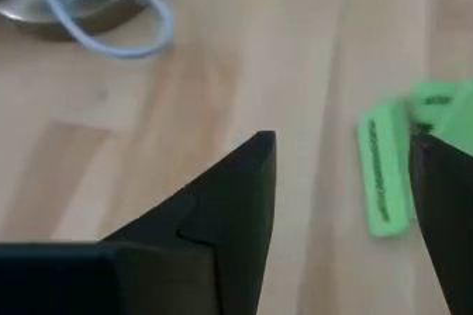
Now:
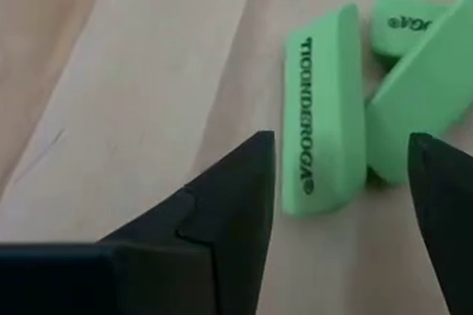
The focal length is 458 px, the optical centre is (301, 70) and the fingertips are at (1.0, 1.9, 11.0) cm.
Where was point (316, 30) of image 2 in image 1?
[375, 114]
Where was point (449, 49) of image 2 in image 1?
[467, 115]
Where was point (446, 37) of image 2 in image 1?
[464, 106]
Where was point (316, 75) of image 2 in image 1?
[380, 144]
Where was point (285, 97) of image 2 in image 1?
[361, 161]
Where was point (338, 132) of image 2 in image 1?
[399, 181]
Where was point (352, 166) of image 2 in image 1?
[409, 201]
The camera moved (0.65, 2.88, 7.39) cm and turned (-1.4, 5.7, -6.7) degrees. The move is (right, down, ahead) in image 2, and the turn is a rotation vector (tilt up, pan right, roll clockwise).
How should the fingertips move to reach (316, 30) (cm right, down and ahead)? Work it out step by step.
In image 1: (375, 114)
Lens distortion: small
With the camera's turn undone = (375, 114) rotated by (1.4, -5.7, 6.7) degrees = (324, 108)
Parallax in y = 108 − 30 = 78 px
Pixels from centre = 108 − 70 = 38 px
Depth = (focal length × move down − pixels from centre × move ahead) / parallax = (458 × 2.88 − 38 × 7.39) / 78 = (1319.04 − 280.82) / 78 = 1038.22 / 78 = 13.3 cm
Right of the camera = (x − centre x) × depth / focal length = (316 − 301) × 13.3 / 458 = 0.4 cm
Down from the camera = (y − centre y) × depth / focal length = (30 − 70) × 13.3 / 458 = -1.2 cm
From the fingertips = (right, down, depth) − fingertips = (0.4, -1.2, 13.3) − (1.0, 1.9, 11.0) = (-0.6, -3.1, 2.3) cm
Is that point where the fingertips would close? no
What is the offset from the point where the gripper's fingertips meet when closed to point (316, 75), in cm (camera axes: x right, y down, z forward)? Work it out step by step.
In image 1: (380, 144)
Lens distortion: small
With the camera's turn undone = (380, 144) rotated by (1.4, -5.7, 6.7) degrees = (325, 138)
Parallax in y = 138 − 75 = 63 px
Pixels from centre = 138 − 70 = 68 px
Depth = (focal length × move down − pixels from centre × move ahead) / parallax = (458 × 2.88 − 68 × 7.39) / 63 = (1319.04 − 502.52) / 63 = 816.52 / 63 = 13.0 cm
Right of the camera = (x − centre x) × depth / focal length = (316 − 301) × 13.0 / 458 = 0.4 cm
Down from the camera = (y − centre y) × depth / focal length = (75 − 70) × 13.0 / 458 = 0.1 cm
From the fingertips = (right, down, depth) − fingertips = (0.4, 0.1, 13.0) − (1.0, 1.9, 11.0) = (-0.6, -1.8, 2.0) cm
Is that point where the fingertips would close? no
